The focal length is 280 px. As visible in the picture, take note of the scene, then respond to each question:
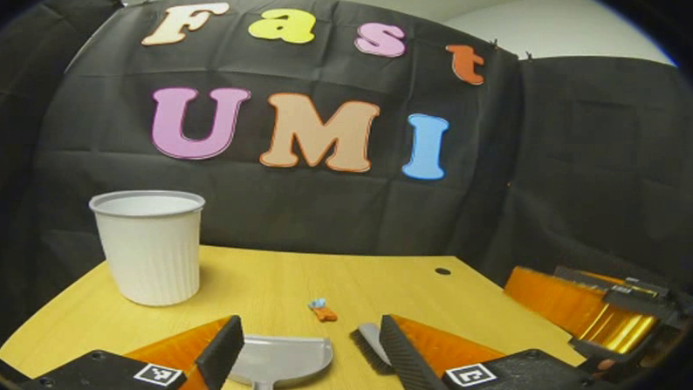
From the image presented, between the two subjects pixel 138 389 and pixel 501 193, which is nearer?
pixel 138 389

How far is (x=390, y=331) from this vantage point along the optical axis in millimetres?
123

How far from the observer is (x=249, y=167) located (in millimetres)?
739

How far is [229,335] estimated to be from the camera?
108mm

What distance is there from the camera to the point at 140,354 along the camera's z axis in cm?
6.6

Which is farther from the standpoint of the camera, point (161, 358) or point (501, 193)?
point (501, 193)

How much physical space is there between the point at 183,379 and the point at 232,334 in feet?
0.187

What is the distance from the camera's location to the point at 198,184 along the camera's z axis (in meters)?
0.712

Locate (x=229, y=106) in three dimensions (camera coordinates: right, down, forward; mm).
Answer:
(-320, -291, 693)

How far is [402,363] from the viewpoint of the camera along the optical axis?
0.098 metres

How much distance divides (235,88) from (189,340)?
0.779 metres

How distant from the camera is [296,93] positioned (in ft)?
2.420

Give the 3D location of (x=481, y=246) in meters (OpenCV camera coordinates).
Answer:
(0.514, 0.211, 0.940)

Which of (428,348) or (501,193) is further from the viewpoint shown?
(501,193)

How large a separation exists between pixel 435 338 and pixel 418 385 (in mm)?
30

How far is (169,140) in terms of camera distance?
0.664 meters

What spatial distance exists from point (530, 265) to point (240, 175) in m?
1.024
